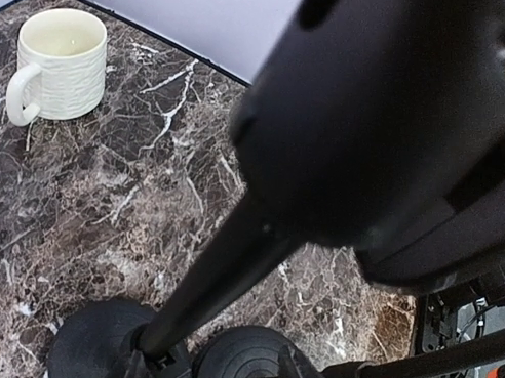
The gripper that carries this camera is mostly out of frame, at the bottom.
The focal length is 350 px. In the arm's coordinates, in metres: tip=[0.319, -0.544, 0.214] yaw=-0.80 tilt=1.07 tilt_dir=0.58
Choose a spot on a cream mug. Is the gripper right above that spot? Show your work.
Cream mug: at (59, 81)
Going straight down, the gripper lands at: (177, 375)
Gap right in the image ~ -0.105 m
Gap up in the image ~ 0.249 m
Image right, in the arm's axes = (cos(yaw), sin(yaw)) = (cos(-0.80), sin(-0.80)) = (0.697, -0.717)
Image up, in the arm's axes = (-sin(yaw), cos(yaw)) = (0.717, 0.697)
Move = gap right * image right + gap up * image up = -0.105 * (0.697, -0.717) + 0.249 * (0.717, 0.697) = (0.105, 0.249) m
Target = tip + move = (0.319, -0.544) + (0.105, 0.249) = (0.424, -0.295) m
Length of the move = sqrt(0.105**2 + 0.249**2) = 0.270 m
Lined up (within 0.02 m)? 0.270 >= 0.02, so no
